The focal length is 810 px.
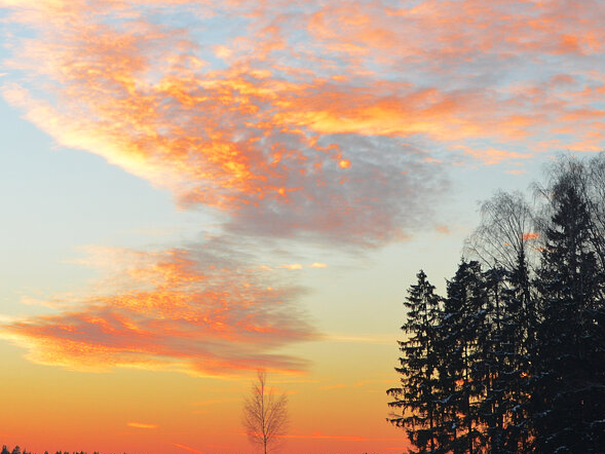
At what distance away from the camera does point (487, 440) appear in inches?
2013

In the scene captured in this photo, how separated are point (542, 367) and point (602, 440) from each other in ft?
18.4

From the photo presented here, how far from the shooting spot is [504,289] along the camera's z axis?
172ft

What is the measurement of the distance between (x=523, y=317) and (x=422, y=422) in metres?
9.98

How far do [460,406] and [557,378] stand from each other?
27.9ft

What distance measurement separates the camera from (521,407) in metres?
49.2

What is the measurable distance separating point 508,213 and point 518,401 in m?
11.3

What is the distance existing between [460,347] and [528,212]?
33.2 ft

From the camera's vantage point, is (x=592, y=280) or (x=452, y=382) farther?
(x=452, y=382)

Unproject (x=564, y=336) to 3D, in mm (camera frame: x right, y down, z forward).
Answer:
(14381, 6019, 46814)

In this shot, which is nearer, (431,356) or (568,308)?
(568,308)

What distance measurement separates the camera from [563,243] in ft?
156

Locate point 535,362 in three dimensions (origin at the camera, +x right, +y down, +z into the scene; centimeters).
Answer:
(1348, 784, 4921)

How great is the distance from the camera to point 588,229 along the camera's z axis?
46261 mm

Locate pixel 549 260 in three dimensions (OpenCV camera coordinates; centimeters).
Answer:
(1406, 188, 4841)

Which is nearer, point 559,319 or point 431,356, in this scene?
point 559,319

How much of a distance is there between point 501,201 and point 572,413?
13.4 metres

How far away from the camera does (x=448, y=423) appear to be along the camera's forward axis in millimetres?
53358

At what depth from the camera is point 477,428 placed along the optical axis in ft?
172

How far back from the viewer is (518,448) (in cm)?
5018

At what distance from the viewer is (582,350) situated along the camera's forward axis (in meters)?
46.5
